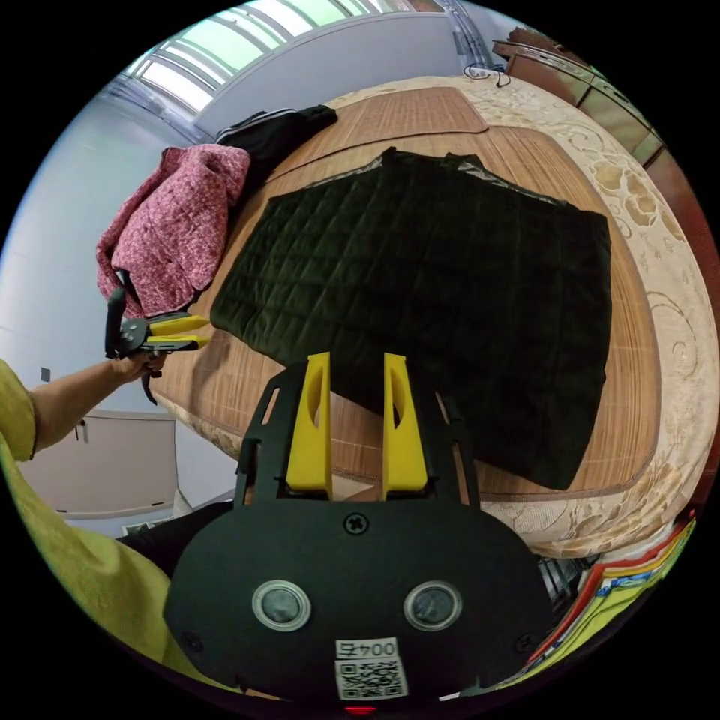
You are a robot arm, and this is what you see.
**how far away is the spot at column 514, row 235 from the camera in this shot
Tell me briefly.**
Close to 188 mm.

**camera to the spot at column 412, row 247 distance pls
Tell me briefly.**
Roughly 233 mm from the viewpoint.

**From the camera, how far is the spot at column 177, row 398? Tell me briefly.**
It's 484 mm away.

